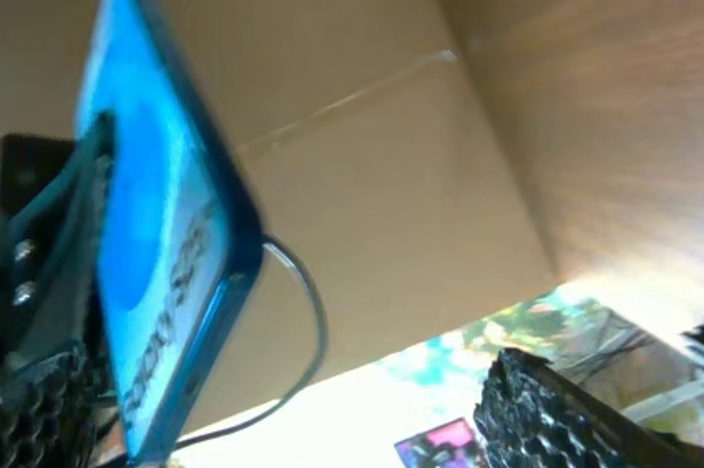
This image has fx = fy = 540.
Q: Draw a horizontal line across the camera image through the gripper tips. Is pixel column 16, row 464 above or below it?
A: Below
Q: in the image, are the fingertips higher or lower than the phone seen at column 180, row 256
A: Lower
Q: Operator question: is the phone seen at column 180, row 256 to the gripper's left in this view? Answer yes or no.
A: Yes
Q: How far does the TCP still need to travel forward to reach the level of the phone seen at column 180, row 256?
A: About 20mm
